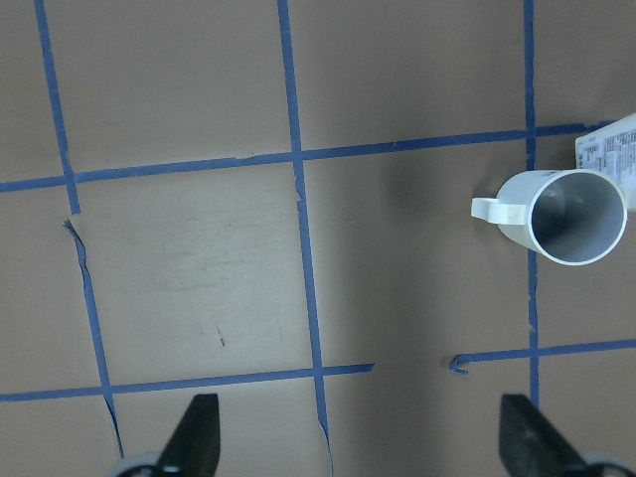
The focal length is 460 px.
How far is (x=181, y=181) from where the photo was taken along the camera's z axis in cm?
48.3

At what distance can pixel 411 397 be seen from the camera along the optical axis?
1.709 ft

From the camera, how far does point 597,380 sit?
0.516m

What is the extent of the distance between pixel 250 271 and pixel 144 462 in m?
0.260

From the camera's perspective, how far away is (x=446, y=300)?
50.2cm

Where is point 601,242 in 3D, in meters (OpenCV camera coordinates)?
(0.248, 0.002, 0.406)

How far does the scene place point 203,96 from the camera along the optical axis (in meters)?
0.468

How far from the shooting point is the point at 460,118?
1.543 feet

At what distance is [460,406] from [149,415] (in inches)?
13.96

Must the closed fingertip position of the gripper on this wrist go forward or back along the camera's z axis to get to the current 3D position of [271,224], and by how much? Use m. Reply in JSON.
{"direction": "forward", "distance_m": 0.329}

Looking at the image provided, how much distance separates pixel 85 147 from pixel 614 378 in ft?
2.057

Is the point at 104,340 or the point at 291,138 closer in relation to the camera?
the point at 291,138

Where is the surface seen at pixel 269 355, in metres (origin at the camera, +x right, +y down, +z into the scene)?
(-0.057, 0.128, 0.514)

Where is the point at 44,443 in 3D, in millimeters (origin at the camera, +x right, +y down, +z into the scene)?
(-322, 237, 534)

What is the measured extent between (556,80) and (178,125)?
1.265ft

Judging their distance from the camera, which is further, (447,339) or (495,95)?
(447,339)

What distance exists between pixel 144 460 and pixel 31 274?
247 mm

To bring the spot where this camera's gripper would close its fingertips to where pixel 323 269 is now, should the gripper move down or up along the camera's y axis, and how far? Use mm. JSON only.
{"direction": "up", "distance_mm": 26}

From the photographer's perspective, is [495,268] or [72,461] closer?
[495,268]

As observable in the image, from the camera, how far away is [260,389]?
521mm

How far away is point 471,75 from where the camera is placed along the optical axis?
0.463 meters

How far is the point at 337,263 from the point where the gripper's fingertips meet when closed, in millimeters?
338

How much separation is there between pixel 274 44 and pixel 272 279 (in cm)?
24.2

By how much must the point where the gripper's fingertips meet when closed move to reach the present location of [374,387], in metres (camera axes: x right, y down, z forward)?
(0.048, 0.108, 0.359)

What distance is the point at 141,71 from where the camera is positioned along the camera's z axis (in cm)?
46.5
